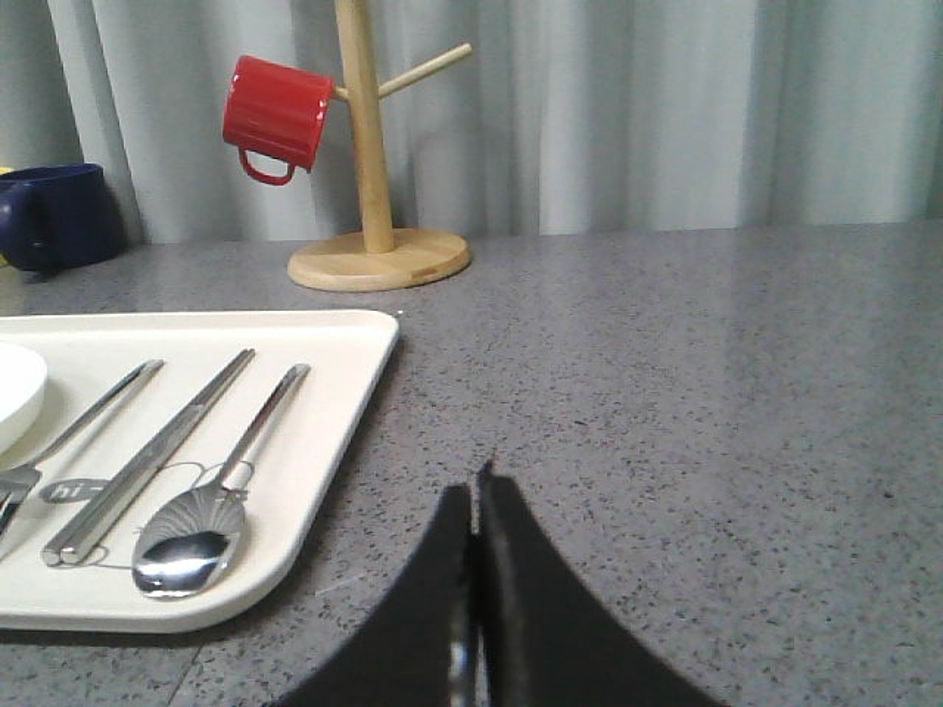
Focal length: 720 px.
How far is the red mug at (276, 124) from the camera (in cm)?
49.5
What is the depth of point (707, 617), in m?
0.23
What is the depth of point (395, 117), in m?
0.64
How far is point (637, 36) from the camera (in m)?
0.60
